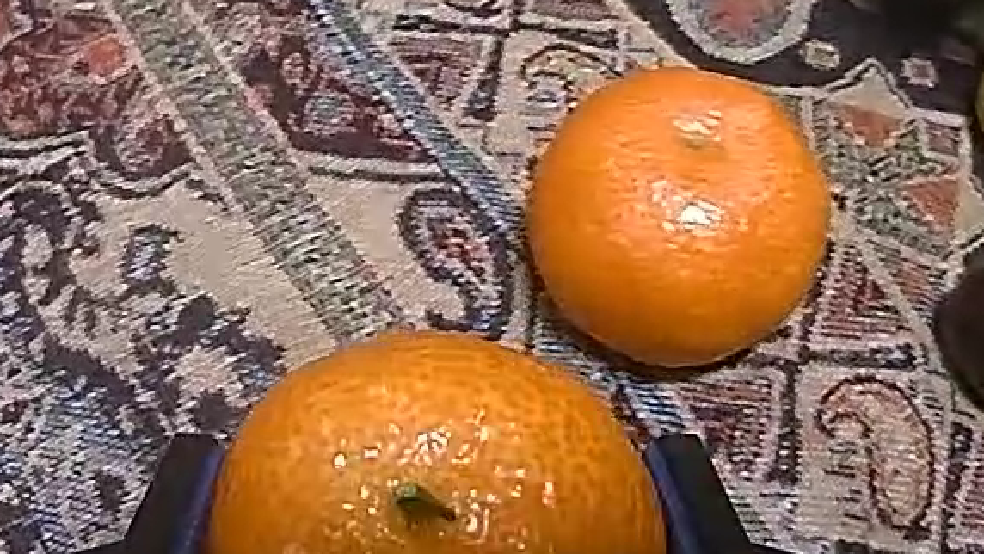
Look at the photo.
Of the two upright gridlines in a rule-of-thirds overlay, which one, left or right, is more distant from the mandarin at 680,196?
A: left B: right

A

Going by the picture, should the patterned cloth at 105,26 be shifted right or left to make it more off-centre?
A: right B: left

B

Pushing the patterned cloth at 105,26 rightward: does that bring it nearer the image centre?
A: no B: yes

B

